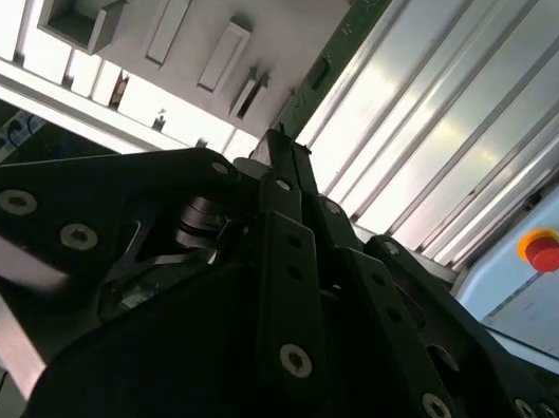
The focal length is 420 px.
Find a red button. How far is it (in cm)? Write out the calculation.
Location: (546, 255)
Edges: (533, 267), (558, 242)
Size in pixels = sqrt((558 - 533)^2 + (267 - 242)^2) = 35 px
True size: about 2.8 cm
Distance from the camera = focal length * true size / size in pixels = 420 * 2.8 / 35 = 33.6 cm
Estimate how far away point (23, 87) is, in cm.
34.5
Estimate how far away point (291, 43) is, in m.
0.309
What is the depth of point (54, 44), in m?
0.322
